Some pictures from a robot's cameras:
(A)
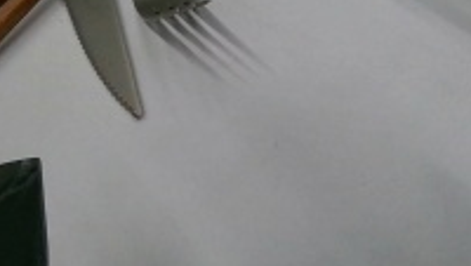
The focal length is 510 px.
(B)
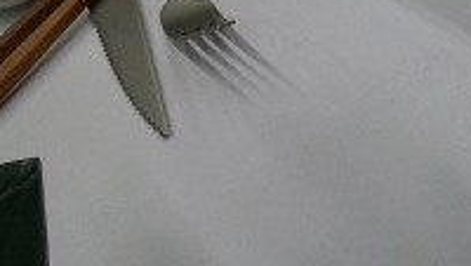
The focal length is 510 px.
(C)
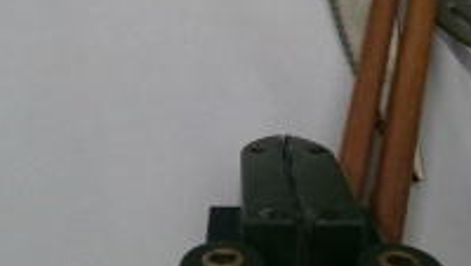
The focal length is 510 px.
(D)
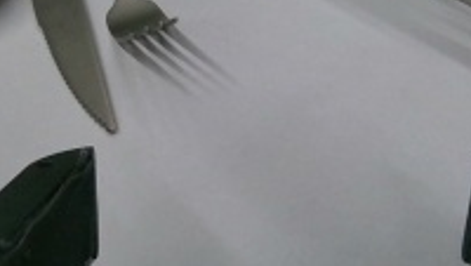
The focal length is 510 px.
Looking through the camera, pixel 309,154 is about 16 centimeters away.
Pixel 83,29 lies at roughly 21 centimeters from the camera.
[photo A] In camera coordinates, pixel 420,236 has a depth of 14 centimeters.
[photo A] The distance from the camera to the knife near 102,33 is 19 centimeters.
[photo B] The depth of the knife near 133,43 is 20 centimeters.
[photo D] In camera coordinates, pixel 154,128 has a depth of 18 centimeters.
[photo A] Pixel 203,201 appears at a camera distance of 15 centimeters.
